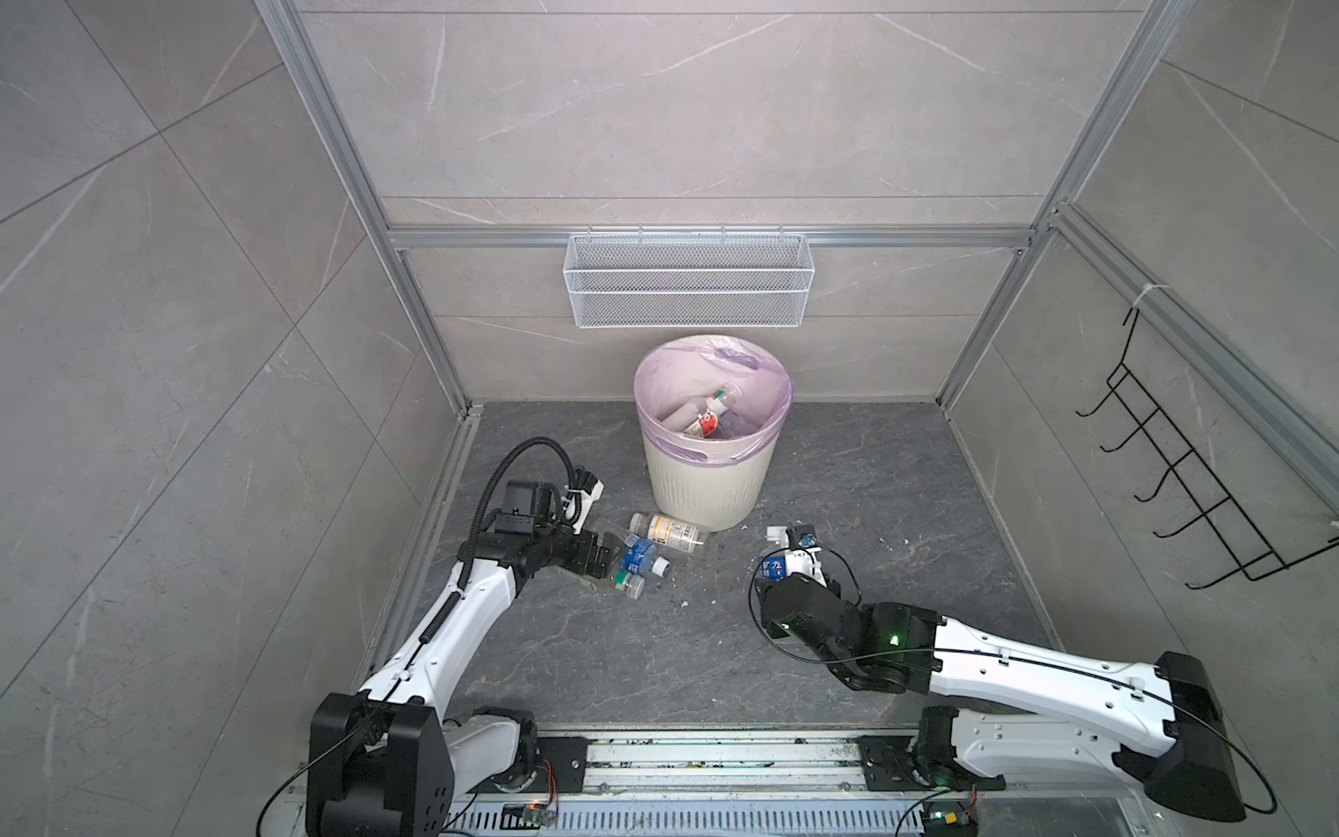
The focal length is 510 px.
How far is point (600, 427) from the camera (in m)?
1.176
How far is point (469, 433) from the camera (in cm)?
119.6
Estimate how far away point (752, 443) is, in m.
0.789
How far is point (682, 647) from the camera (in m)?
0.865
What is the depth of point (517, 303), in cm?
105.8
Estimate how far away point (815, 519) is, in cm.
102.3
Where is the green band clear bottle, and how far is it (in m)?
(633, 586), 0.885 m
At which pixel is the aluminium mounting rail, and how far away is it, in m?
(798, 762), 0.765 m
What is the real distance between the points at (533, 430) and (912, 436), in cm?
87.6
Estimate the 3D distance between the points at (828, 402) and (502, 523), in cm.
84.9
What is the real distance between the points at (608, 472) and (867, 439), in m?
0.590
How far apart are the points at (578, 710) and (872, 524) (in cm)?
64.2
